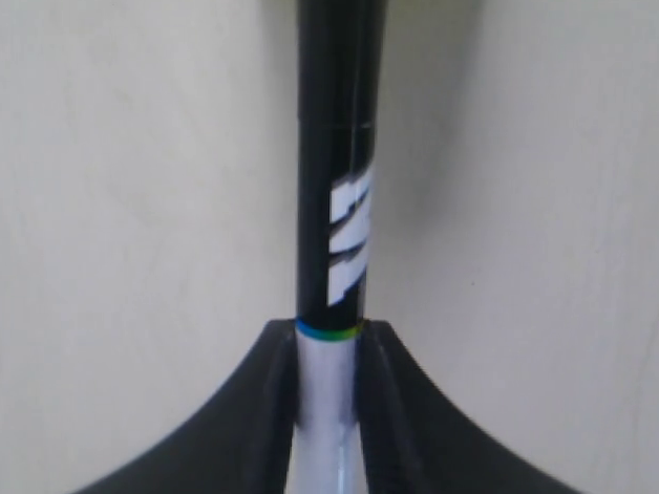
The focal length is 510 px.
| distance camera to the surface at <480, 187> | 15 cm |
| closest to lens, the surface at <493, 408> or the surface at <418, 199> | the surface at <418, 199> |
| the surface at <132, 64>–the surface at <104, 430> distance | 14 cm |
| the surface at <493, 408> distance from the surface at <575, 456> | 3 cm |
